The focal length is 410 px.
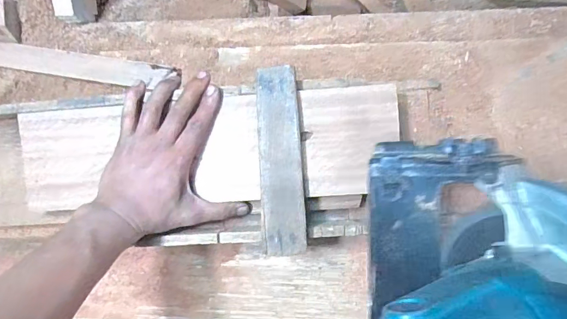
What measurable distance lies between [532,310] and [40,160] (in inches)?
18.70

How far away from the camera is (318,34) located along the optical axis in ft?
1.757

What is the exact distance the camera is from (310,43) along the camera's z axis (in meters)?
0.536

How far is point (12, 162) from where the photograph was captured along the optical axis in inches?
19.47

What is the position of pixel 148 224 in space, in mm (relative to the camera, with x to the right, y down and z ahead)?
(-133, 64, 403)

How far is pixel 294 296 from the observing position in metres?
0.521

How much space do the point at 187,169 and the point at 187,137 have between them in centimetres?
3.3

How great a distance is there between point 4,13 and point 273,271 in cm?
49.0

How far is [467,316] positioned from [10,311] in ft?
1.002

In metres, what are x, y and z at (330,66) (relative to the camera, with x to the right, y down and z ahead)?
(0.060, -0.118, 0.522)

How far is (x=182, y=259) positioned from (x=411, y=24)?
0.423 metres

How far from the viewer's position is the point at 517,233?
12.93 inches

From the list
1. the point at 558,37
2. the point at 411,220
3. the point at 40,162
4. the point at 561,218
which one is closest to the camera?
the point at 561,218

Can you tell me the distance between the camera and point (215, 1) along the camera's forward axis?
66.3cm

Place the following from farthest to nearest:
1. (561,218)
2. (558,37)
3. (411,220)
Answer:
(558,37) → (411,220) → (561,218)

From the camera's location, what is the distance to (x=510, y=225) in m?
0.334

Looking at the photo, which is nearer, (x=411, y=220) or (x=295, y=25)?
(x=411, y=220)

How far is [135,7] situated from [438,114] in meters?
0.471

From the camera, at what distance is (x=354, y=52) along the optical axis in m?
0.519

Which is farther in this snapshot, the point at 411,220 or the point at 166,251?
the point at 166,251

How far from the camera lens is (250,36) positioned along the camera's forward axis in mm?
546

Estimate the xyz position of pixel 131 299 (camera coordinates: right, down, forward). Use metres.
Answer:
(-0.200, 0.185, 0.539)

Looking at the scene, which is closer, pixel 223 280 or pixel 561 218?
pixel 561 218
